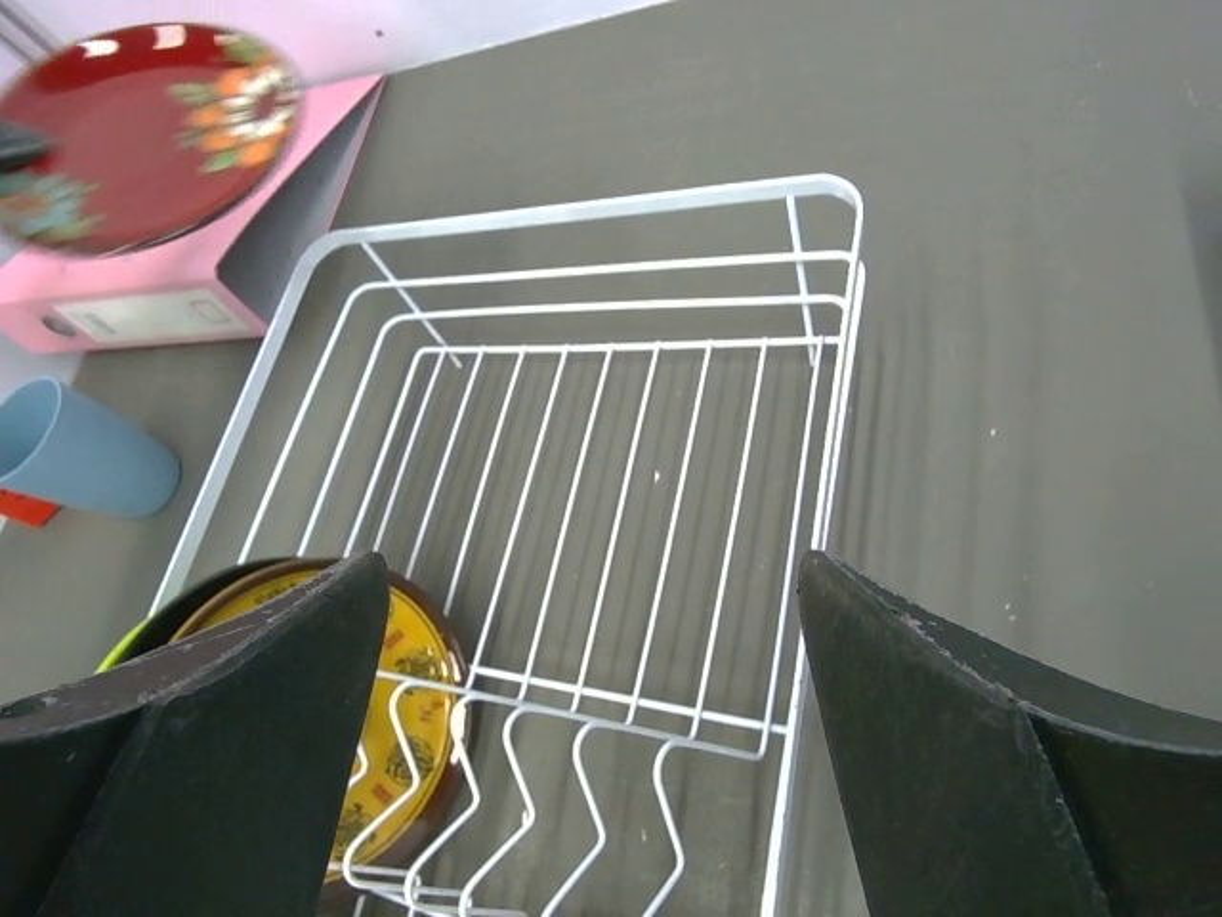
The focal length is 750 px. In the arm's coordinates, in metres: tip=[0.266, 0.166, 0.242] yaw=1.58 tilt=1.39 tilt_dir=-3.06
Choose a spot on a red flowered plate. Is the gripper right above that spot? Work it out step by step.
Red flowered plate: pixel (167, 119)
Spot straight below the gripper: (792, 736)
Error right in the image ≈ -0.246 m
Error up in the image ≈ 0.285 m
Image right, in the arm's axes = (cos(yaw), sin(yaw)) = (cos(1.58), sin(1.58)) = (-0.009, 1.000)
Image up, in the arm's axes = (-sin(yaw), cos(yaw)) = (-1.000, -0.009)
Move = error right · image right + error up · image up = -0.246 · (-0.009, 1.000) + 0.285 · (-1.000, -0.009) = (-0.283, -0.249) m
Target = tip + move = (0.266, 0.166) + (-0.283, -0.249) = (-0.017, -0.083) m
Length of the move = √((-0.283)² + (-0.249)²) = 0.377 m
Lined up (within 0.02 m)? 0.377 ≥ 0.02, so no
